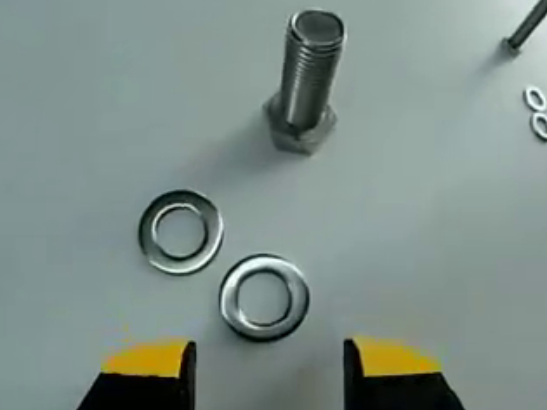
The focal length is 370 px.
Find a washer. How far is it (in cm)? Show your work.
Location: (264, 263)
Edges: (219, 297), (308, 297)
Apparent size = 308 − 219 = 89 px
Actual size ≈ 3.7 cm
Distance from the camera = focal length × actual size / apparent size = 370 × 3.7 / 89 = 15.4 cm
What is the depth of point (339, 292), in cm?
14.9
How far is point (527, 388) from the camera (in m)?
0.130
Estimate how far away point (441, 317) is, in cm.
14.5
